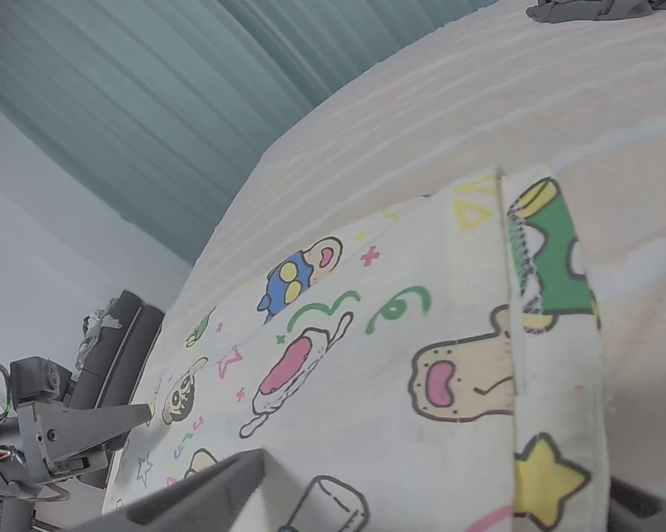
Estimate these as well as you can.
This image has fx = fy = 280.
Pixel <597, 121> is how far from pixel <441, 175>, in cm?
10.4 centimetres
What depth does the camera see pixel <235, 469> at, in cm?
8.8 centimetres
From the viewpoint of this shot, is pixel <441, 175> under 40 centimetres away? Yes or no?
Yes
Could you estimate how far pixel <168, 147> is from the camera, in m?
1.602 metres
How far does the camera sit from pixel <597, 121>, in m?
0.113 metres
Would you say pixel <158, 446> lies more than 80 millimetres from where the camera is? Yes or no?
Yes
